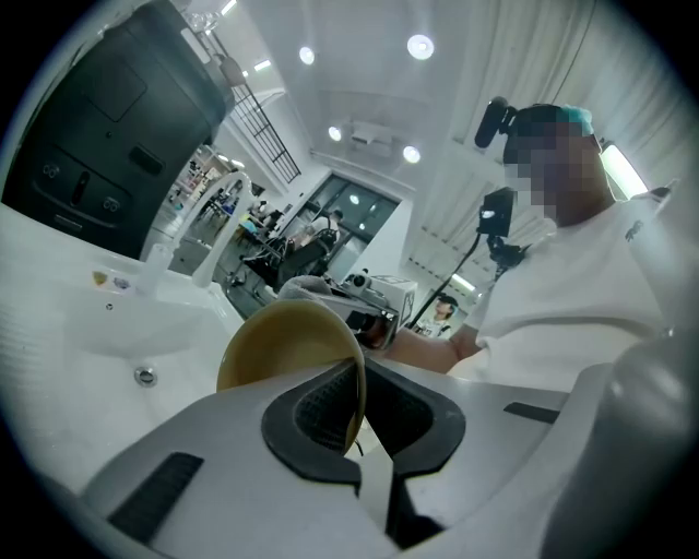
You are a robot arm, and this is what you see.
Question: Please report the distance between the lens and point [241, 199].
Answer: 21.2 centimetres

